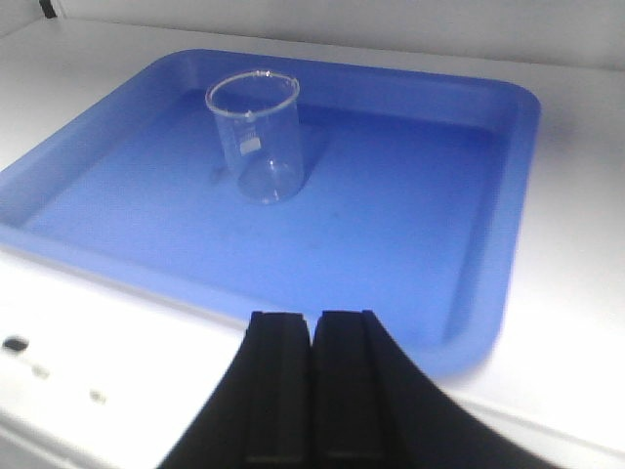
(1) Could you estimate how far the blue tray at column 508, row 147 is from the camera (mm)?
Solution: 318
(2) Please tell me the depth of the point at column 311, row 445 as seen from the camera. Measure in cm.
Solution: 7.0
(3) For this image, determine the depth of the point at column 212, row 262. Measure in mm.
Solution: 290
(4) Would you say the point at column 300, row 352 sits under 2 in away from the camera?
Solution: no
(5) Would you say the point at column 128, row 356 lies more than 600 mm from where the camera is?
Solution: no
